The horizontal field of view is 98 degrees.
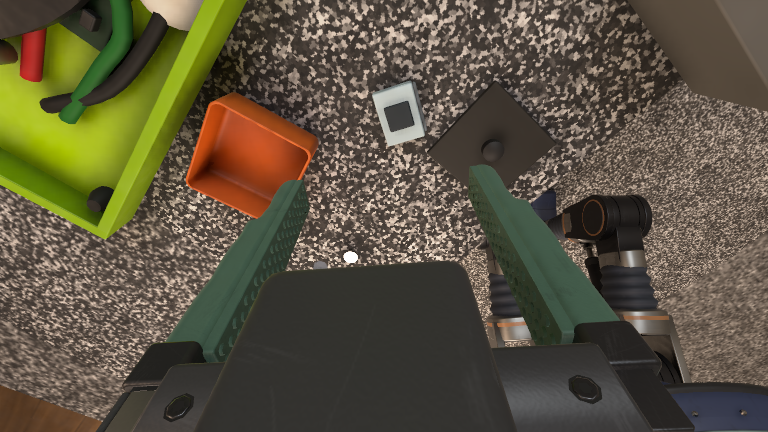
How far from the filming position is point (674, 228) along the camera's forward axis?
1288 mm

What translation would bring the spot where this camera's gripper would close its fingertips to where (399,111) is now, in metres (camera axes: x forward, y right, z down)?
(0.192, 0.015, -0.098)

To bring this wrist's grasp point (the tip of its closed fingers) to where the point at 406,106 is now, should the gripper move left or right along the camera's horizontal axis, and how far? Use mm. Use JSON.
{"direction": "right", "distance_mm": 23}

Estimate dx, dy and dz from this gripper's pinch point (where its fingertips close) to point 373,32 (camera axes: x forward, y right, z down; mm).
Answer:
(171, -12, -171)

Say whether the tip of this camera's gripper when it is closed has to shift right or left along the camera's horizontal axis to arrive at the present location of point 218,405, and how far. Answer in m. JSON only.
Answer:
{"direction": "left", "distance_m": 0.018}

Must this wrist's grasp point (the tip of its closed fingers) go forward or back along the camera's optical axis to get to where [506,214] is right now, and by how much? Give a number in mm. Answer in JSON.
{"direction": "back", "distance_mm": 48}

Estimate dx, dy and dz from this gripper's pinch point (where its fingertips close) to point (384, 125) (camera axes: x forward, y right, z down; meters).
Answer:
(0.204, -0.001, -0.086)

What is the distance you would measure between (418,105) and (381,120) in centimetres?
4.4

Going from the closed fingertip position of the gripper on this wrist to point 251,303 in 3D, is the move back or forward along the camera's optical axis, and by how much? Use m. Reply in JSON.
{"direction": "back", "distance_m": 0.067}

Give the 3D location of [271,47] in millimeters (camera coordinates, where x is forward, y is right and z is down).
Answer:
(348, -116, -174)

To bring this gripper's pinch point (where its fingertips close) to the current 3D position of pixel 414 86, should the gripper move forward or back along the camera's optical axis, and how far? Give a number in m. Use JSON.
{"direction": "forward", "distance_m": 0.191}

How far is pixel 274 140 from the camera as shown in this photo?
0.394 metres

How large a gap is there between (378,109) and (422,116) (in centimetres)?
5.1

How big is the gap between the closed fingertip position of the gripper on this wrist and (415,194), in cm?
26.6

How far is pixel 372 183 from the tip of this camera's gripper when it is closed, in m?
0.258

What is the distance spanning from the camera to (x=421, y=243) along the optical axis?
1.542 feet

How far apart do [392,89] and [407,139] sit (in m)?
0.057

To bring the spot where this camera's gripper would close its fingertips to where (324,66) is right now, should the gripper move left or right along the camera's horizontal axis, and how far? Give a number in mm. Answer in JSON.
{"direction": "left", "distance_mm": 64}

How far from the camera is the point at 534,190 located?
16.72 inches

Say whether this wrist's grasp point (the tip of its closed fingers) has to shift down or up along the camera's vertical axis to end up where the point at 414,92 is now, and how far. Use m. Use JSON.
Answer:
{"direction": "up", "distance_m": 0.120}
